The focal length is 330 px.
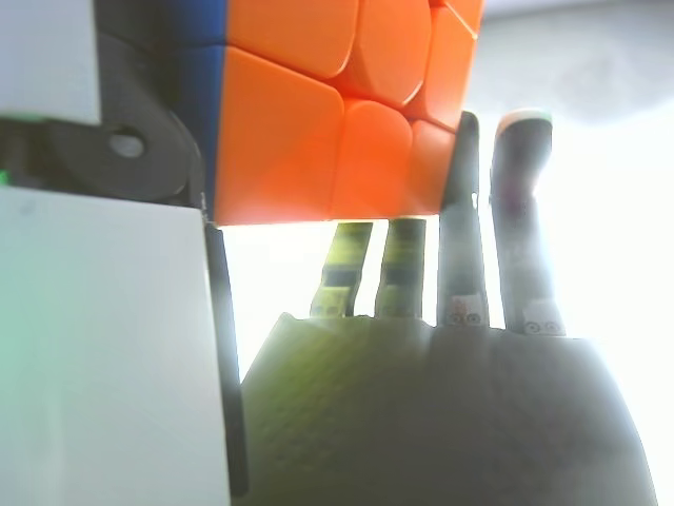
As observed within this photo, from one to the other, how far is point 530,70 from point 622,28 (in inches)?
3.38

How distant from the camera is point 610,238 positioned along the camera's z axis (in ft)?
1.083

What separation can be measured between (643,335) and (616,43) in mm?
291

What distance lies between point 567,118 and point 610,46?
74 mm

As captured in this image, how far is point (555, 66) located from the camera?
33.1 centimetres

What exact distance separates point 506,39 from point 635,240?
250 mm

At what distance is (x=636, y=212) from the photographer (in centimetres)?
31.7

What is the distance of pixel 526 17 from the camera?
0.336m

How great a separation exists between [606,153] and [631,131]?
28 mm

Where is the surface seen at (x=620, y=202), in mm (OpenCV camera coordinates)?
(263, -53, 322)

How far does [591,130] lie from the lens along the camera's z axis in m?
0.326

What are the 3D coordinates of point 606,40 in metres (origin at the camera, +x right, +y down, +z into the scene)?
(0.243, -0.211, 0.309)

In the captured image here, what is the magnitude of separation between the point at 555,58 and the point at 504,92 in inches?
2.20

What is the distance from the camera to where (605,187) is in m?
0.327

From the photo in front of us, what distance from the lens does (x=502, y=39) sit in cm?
34.9

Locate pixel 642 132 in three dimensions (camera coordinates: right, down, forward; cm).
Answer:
(27.5, -11.9, 30.6)

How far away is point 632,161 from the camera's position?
0.314m

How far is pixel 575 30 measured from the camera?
31.9 centimetres
